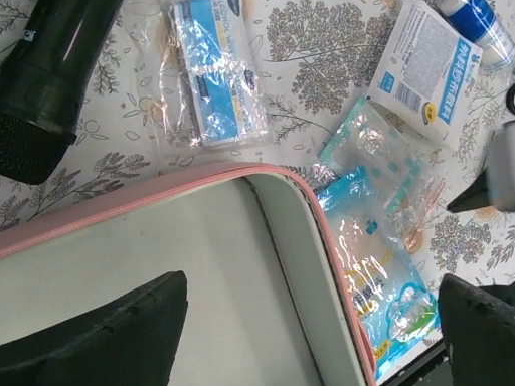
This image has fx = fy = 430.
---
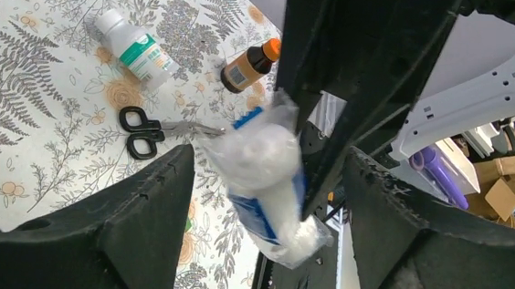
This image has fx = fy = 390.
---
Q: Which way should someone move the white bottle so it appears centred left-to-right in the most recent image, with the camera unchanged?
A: right
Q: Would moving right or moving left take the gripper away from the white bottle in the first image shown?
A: left
